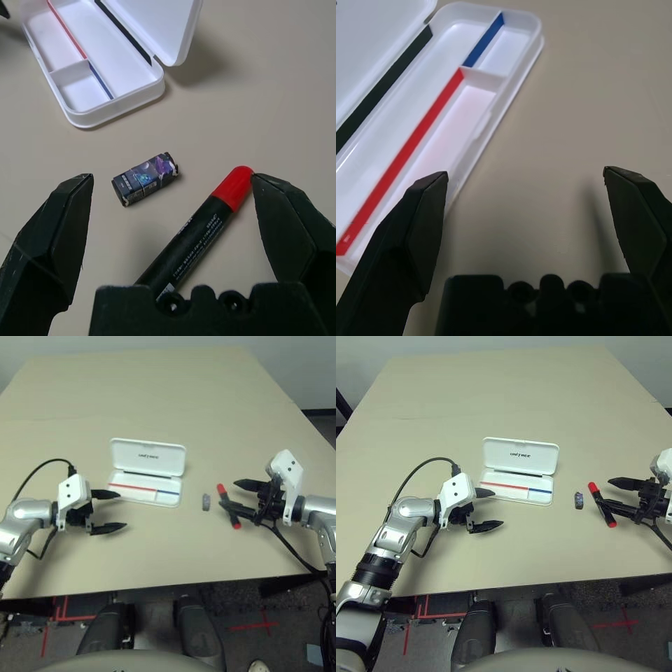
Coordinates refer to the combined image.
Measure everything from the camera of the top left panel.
The marker near <200, 228> nearer to the lens than the point at <301, 216>? (yes/no) -> No
In this image, which is closer: the point at <131, 78> or the point at <212, 147>? -> For the point at <131, 78> versus the point at <212, 147>, closer to the camera is the point at <212, 147>.
Could you tell me how far apart the point at <19, 283> and the marker near <200, 228> really are? -> The distance from the point at <19, 283> to the marker near <200, 228> is 10.0cm.
Judging from the image, how far is the point at <301, 216> from the point at <226, 107>? -> A straight line from the point at <301, 216> to the point at <226, 107> would be 14.3cm long.
Of the two, the point at <164, 111> and the point at <19, 283>, which one is farther back? -> Of the point at <164, 111> and the point at <19, 283>, the more remote from the camera is the point at <164, 111>.
